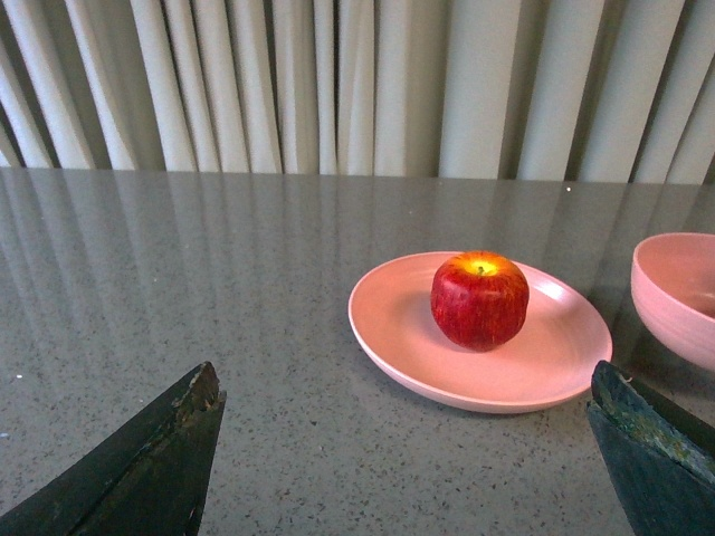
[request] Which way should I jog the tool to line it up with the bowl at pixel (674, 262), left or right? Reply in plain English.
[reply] To bring the tool in line with the bowl, nudge it right.
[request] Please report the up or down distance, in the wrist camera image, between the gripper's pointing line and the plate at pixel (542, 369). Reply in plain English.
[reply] Relative to where the jaws point in the wrist view, the plate is 5.8 in down.
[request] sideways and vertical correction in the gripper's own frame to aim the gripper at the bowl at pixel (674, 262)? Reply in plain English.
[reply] The alignment correction needed for the bowl at pixel (674, 262) in the gripper frame is 10.0 in right and 4.1 in down.
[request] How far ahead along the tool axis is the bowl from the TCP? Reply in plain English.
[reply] The approach depth from the fingertips to the bowl is about 9.6 in.
